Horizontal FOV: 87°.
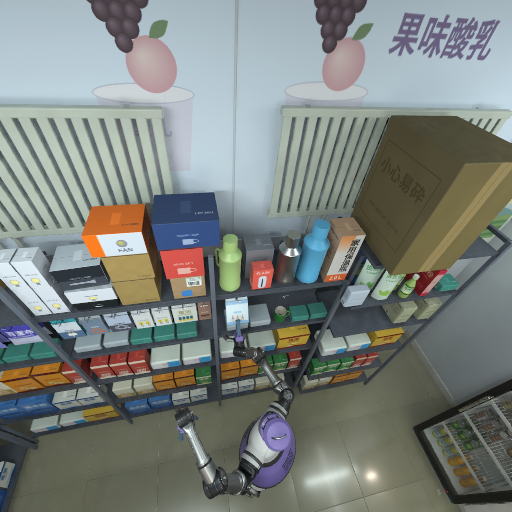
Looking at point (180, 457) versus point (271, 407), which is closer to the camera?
point (271, 407)

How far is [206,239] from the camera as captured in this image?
3.942 ft

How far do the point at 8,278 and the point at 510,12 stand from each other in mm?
2452

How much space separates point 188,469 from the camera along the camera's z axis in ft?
8.131

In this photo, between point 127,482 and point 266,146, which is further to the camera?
point 127,482

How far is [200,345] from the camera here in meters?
2.103

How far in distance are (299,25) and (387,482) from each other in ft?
11.638

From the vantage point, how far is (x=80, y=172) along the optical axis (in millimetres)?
1202

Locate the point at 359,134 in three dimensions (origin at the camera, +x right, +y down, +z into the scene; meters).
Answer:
(0.522, -0.613, 1.350)

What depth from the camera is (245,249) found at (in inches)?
57.09

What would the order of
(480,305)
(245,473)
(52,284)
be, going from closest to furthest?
(52,284)
(245,473)
(480,305)

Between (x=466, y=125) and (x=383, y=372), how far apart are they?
2919 mm

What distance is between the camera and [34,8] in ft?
2.900

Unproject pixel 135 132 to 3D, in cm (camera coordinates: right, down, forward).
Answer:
(-54.6, -56.0, 121.2)

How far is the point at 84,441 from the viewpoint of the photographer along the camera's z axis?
100.97 inches

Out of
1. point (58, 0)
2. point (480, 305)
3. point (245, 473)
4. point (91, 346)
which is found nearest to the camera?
point (58, 0)

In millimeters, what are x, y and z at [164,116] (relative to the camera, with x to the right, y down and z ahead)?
(-407, -621, 1190)

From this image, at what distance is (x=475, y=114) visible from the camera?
1.400 metres

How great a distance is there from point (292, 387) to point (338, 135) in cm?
260.4

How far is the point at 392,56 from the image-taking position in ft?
3.953

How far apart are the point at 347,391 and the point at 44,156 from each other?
3384 mm

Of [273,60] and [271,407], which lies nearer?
[273,60]

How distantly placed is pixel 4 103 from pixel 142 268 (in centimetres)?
82.0
